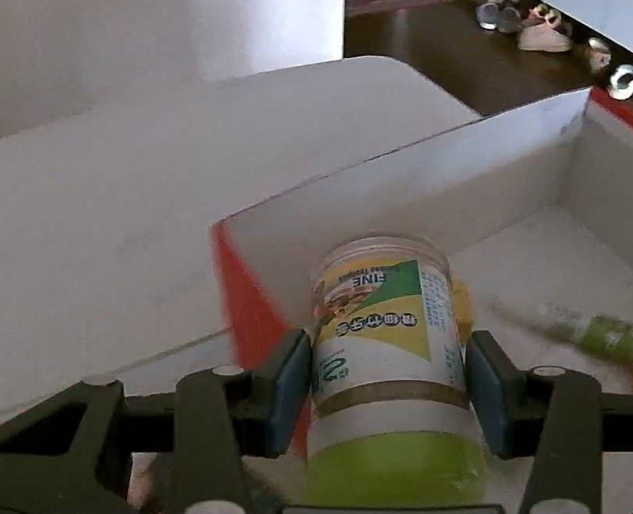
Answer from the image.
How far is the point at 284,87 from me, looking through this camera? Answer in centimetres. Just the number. 55.8
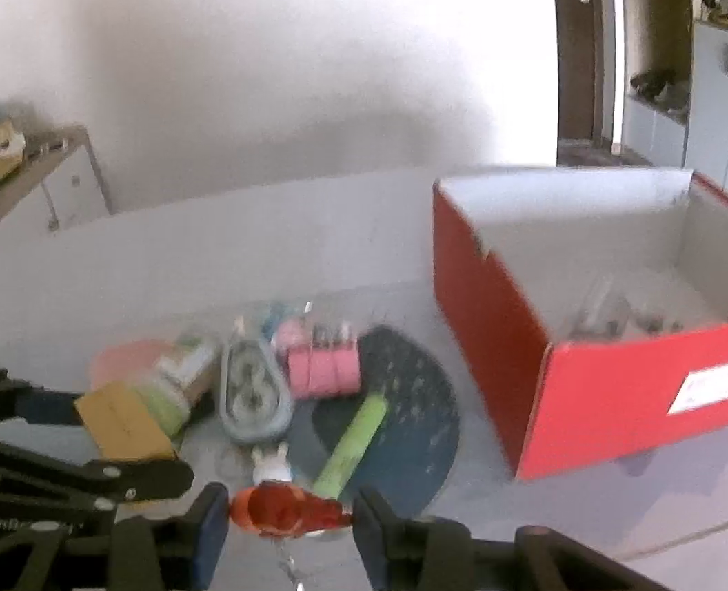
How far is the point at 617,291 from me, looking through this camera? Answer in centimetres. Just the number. 43.6
